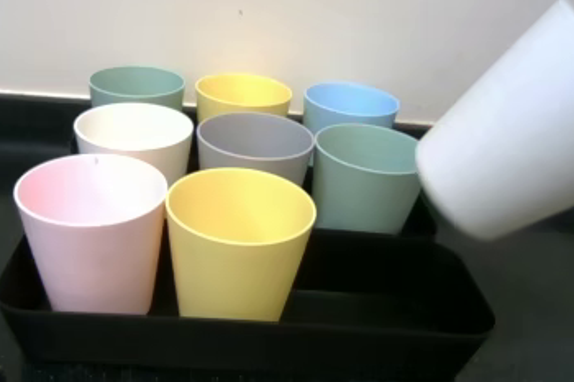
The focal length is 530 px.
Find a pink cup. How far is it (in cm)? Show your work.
Pixel: (92, 227)
Edges: (23, 230), (161, 236)
Size in the image = √((161 − 23)² + (236 − 230)²) = 138 px
Actual size ≈ 6.6 cm
Distance = focal length × actual size / size in the image = 530 × 6.6 / 138 = 25.3 cm
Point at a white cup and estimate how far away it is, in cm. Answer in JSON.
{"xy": [553, 122], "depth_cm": 18.4}
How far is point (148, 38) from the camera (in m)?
0.452
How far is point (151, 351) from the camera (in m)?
0.273
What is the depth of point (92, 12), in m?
0.443
